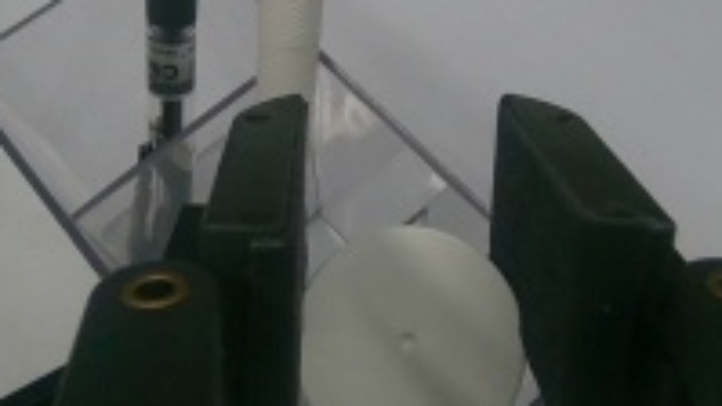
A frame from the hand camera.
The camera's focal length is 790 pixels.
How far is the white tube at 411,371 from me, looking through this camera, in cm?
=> 8.8cm
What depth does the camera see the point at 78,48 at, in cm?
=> 17.5cm
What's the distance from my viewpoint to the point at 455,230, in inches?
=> 6.2in
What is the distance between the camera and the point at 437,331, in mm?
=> 89mm
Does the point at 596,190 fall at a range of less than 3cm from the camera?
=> No
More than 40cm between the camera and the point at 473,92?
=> No
